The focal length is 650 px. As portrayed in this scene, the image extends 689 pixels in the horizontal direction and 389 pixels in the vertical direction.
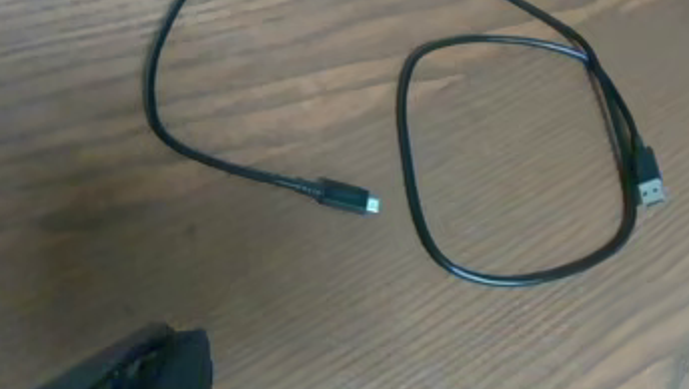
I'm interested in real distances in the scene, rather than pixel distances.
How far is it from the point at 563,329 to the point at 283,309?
0.428ft

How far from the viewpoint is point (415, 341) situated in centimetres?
28.7

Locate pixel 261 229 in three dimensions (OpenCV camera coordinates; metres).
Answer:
(-0.034, 0.015, 0.294)

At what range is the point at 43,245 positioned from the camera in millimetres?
274

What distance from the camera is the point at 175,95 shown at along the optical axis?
0.311 meters

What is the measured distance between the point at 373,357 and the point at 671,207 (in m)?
0.192

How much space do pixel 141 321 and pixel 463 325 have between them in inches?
5.20

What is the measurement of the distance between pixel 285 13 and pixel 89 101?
103 millimetres

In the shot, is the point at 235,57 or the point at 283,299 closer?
the point at 283,299

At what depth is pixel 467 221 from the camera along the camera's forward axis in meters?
0.316

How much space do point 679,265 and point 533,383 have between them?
11.3 cm

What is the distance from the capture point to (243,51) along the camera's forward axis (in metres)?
0.328

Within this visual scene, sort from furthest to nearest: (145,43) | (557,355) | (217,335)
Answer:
(145,43) > (557,355) > (217,335)

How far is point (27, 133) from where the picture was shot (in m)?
0.291

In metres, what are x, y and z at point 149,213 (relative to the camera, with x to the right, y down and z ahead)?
(-0.078, 0.007, 0.287)

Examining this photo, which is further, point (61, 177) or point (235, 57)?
point (235, 57)

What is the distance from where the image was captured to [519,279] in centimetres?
30.8

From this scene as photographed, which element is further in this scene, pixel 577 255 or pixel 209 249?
pixel 577 255

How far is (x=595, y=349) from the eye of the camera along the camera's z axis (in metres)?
0.302

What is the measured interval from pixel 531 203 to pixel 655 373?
0.334 feet

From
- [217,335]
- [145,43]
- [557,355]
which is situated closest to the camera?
[217,335]

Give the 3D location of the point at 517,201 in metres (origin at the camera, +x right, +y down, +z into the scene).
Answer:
(0.089, 0.004, 0.326)

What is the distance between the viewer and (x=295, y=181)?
303 mm
